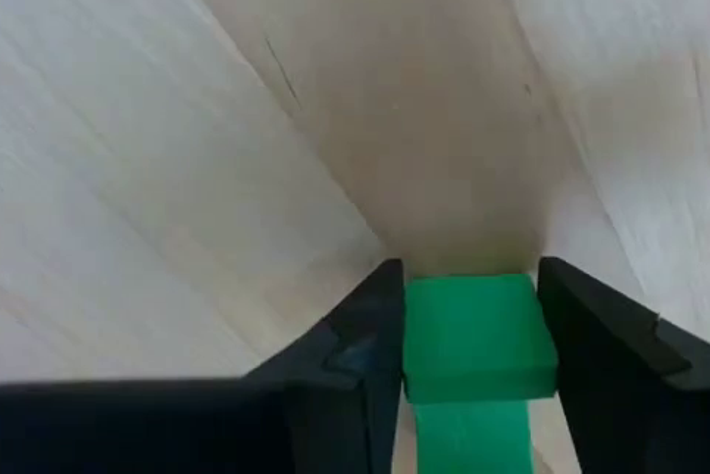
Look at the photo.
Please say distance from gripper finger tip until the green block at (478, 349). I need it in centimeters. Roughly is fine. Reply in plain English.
It measures 2 centimetres.
